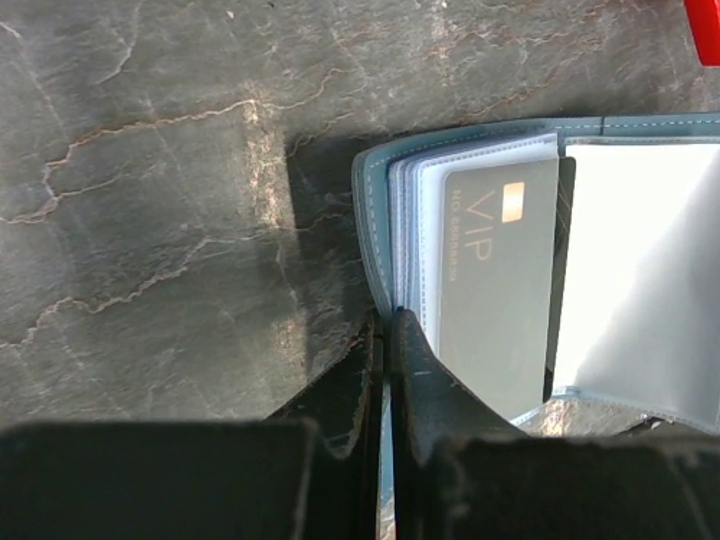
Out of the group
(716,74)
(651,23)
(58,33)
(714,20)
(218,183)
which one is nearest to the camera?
(58,33)

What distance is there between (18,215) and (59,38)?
37 millimetres

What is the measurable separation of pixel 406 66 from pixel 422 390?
95mm

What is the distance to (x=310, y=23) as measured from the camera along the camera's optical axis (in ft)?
0.445

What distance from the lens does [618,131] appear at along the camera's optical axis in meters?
0.168

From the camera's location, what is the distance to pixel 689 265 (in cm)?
17.7

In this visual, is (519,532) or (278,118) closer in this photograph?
(519,532)

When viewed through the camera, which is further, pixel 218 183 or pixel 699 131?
pixel 699 131

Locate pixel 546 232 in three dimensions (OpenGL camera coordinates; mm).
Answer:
(55, 11, -164)

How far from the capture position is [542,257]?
0.167 m

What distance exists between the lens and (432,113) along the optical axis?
15.8cm

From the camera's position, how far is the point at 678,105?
20.5 centimetres

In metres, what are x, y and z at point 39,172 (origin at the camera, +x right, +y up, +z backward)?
(-0.067, 0.021, -0.121)

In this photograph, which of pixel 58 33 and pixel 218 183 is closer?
pixel 58 33

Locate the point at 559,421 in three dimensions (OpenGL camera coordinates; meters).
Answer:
(0.083, -0.063, -0.230)

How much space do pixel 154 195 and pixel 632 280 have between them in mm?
150

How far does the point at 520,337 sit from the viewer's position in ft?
0.565

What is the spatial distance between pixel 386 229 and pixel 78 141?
71mm

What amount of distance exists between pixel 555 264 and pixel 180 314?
10.9 centimetres

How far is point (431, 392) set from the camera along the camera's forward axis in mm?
92

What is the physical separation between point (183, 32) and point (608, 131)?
0.124 meters

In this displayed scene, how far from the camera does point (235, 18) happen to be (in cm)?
12.8

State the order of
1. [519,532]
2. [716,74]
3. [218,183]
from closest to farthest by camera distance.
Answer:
1. [519,532]
2. [218,183]
3. [716,74]
